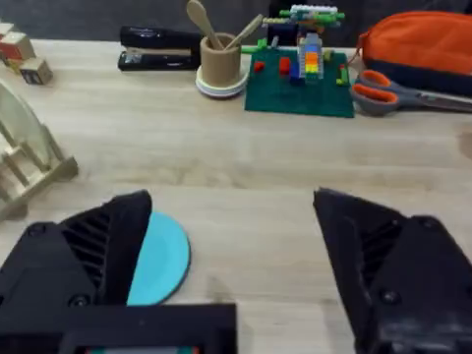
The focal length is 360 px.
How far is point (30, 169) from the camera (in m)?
0.463
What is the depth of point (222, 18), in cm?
200.8
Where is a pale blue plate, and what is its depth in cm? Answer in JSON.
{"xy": [163, 255], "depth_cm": 38.5}
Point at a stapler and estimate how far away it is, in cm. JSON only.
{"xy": [161, 49], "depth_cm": 57.1}
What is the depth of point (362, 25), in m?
2.222
